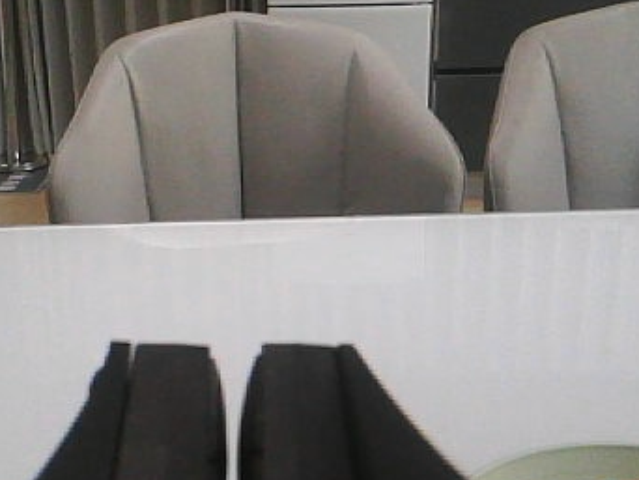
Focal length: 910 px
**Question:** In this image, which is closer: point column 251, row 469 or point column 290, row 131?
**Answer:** Point column 251, row 469.

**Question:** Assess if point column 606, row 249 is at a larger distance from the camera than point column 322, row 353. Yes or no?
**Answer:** Yes.

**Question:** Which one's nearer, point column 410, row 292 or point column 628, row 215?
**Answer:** Point column 410, row 292.

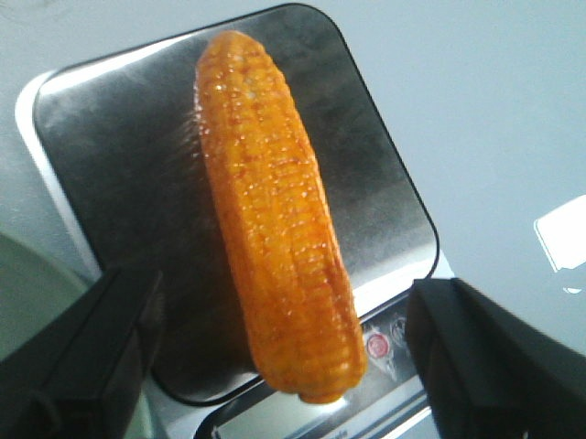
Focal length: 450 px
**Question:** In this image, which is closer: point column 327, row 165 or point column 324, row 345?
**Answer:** Point column 324, row 345.

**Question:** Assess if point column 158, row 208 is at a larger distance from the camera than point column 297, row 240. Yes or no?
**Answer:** Yes.

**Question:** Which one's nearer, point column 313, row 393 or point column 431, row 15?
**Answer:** Point column 313, row 393.

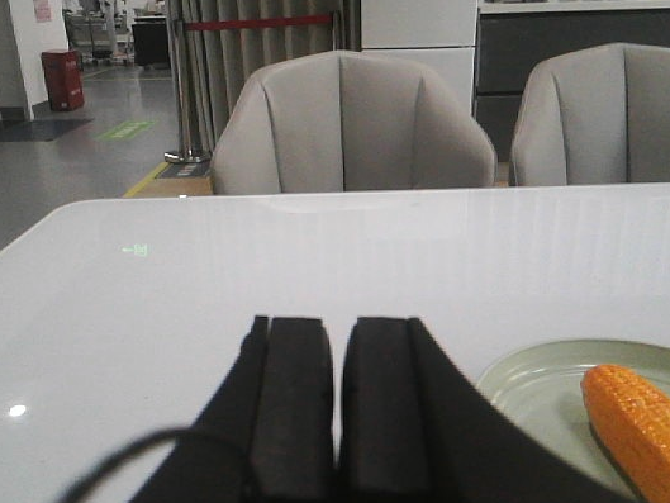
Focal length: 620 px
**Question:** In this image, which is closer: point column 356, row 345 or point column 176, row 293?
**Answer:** Point column 356, row 345.

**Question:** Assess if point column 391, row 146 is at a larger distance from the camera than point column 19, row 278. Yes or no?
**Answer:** Yes.

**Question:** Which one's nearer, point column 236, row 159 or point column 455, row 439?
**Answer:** Point column 455, row 439.

